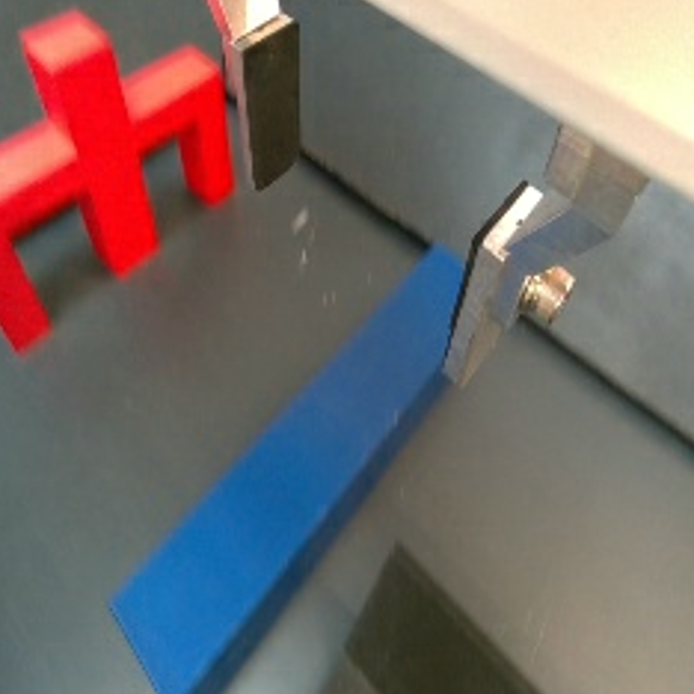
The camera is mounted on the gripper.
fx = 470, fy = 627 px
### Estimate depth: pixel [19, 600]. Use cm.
About 18.8 cm

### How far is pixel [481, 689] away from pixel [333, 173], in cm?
About 25.7 cm

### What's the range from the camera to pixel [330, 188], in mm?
About 333 mm

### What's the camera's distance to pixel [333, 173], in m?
About 0.333 m

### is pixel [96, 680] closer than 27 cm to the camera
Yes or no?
Yes

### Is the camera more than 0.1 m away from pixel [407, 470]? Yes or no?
Yes

